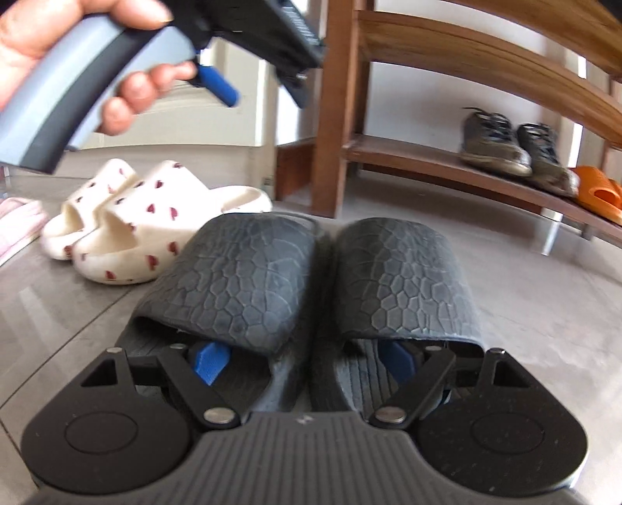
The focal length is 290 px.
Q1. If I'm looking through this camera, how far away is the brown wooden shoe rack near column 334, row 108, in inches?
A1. 11.6

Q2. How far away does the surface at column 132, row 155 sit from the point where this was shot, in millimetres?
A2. 415

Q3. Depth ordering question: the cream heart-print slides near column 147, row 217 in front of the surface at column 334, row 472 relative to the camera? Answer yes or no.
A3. no

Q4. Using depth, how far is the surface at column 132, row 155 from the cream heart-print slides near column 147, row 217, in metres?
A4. 0.323

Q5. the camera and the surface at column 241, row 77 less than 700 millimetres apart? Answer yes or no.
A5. yes

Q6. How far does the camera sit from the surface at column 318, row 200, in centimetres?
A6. 34.8

